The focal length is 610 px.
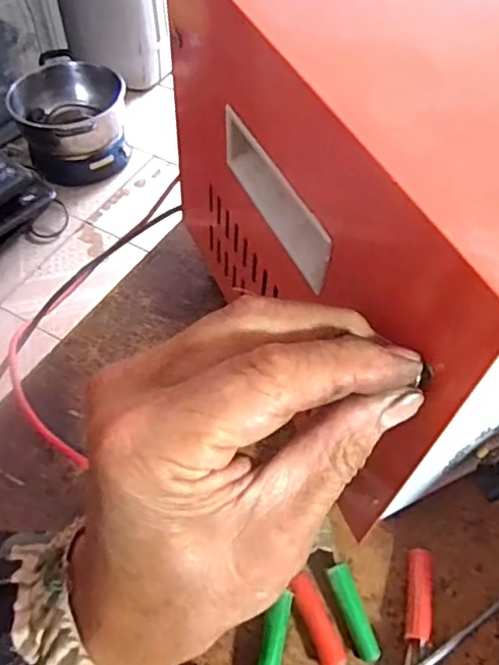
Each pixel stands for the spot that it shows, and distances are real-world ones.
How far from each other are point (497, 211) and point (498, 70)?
0.068 m

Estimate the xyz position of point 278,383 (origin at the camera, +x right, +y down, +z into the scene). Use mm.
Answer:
(8, 13, 172)

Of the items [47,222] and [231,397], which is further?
[47,222]

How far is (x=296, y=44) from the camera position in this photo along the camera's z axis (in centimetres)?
20.2

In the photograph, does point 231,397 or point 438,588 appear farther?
point 438,588

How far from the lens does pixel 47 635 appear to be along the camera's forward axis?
0.215 metres

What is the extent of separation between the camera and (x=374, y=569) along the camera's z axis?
1.073ft

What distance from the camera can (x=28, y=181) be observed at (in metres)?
1.351

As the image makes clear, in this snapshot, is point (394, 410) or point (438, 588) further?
point (438, 588)

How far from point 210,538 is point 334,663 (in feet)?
0.497

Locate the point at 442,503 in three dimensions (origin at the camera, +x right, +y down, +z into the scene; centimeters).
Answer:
(10.4, 8.9, 34.4)

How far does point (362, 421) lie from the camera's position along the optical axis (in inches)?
7.53

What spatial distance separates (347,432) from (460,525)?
18.4 cm

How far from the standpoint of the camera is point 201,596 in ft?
0.619

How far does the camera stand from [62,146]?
1.466 meters

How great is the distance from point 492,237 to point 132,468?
113mm

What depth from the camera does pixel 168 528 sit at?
17.7cm

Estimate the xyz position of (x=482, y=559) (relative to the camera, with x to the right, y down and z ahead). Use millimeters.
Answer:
(120, 114, 332)

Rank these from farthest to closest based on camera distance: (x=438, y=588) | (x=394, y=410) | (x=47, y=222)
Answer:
(x=47, y=222)
(x=438, y=588)
(x=394, y=410)

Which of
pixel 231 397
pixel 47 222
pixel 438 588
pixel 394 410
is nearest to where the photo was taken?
pixel 231 397

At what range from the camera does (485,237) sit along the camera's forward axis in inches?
6.23

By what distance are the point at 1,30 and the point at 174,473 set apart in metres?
1.748

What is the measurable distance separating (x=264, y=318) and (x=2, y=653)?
0.135 meters
